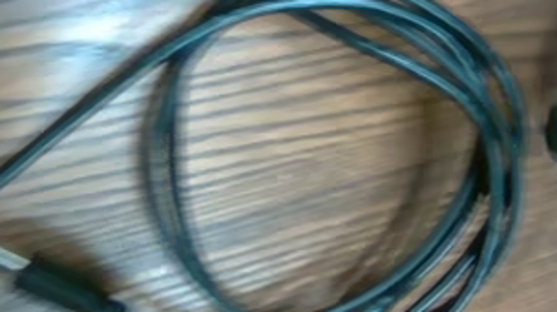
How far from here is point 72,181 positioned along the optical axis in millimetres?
176

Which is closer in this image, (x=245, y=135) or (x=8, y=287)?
(x=8, y=287)

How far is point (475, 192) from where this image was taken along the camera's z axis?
0.238 metres

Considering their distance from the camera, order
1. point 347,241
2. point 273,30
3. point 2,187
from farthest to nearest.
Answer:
point 347,241
point 273,30
point 2,187

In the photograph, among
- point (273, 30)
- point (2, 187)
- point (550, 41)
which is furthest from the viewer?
point (550, 41)

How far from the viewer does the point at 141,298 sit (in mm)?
193

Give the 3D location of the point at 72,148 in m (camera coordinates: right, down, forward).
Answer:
(-0.062, -0.002, 0.174)

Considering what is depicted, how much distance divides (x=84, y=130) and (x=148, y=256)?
0.153 feet

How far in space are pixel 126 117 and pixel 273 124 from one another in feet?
0.163

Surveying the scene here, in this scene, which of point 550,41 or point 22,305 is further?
point 550,41

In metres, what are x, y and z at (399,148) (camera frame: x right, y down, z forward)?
(0.044, -0.003, 0.226)

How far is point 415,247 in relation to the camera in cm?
23.9

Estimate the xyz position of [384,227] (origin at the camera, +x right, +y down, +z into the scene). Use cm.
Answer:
(4.0, 2.7, 23.0)

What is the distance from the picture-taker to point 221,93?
19.2cm

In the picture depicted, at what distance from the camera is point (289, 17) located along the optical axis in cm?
19.7

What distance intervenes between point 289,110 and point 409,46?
5.2cm

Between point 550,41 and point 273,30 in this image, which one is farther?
point 550,41

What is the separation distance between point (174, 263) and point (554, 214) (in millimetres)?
171

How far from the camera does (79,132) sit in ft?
0.572

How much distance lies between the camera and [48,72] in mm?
167

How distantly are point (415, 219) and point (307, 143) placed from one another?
5.9cm

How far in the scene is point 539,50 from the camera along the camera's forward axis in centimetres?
24.7

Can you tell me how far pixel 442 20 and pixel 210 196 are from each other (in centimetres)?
9.9
